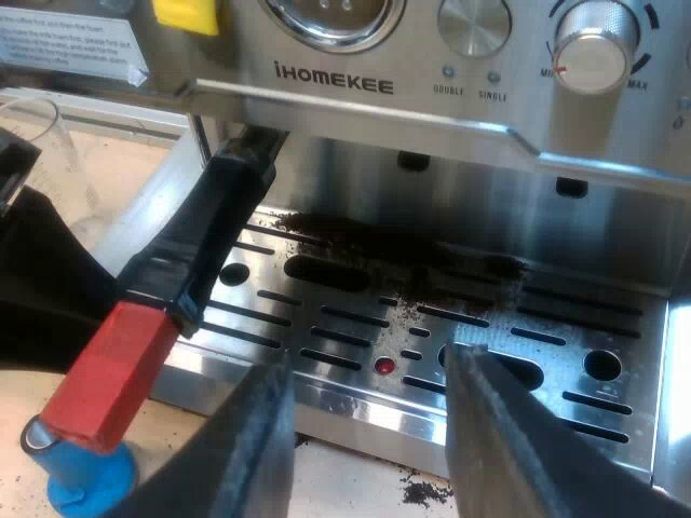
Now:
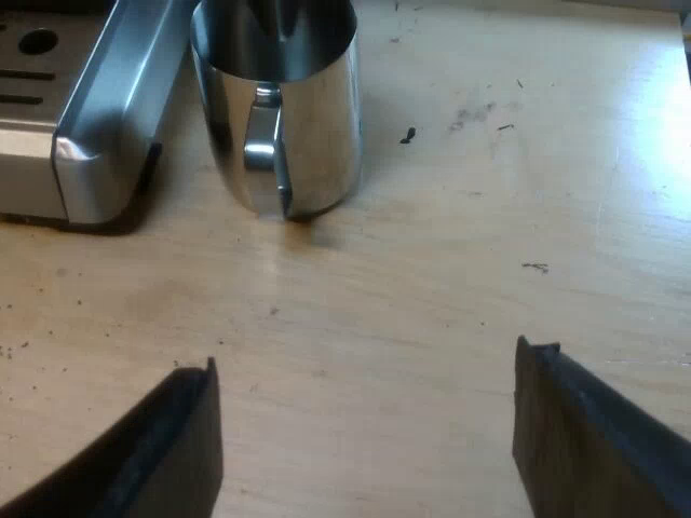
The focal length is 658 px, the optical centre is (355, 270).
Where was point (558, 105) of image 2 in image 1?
out of view
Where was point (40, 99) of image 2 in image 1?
[627, 440]
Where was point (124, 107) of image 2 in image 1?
out of view
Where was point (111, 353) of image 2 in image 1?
out of view
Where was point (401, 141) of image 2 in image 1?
out of view
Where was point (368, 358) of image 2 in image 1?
out of view
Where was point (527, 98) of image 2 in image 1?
out of view
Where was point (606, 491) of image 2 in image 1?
on the gripper
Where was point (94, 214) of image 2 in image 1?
out of view
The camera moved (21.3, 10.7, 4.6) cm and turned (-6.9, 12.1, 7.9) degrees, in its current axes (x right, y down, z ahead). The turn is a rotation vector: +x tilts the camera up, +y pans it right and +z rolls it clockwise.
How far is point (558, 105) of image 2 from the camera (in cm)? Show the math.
Same point in image 1: out of view, so can't triangulate
Estimated depth: about 38.8 cm
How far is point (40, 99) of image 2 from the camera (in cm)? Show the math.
Same point in image 1: (627, 440)
Lens distortion: small
Corrected for the turn = (627, 440) rotated by (6.9, -12.1, -7.9) degrees = (485, 323)
Parallax in x = 485 - 40 = 445 px
Pixels from centre = 485 - 355 = 130 px
Depth = (focal length * move right - pixels from centre * move ahead) / parallax = (658 * 21.3 - 130 * 4.6) / 445 = (14015.4 - 598) / 445 = 13417.4 / 445 = 30.2 cm
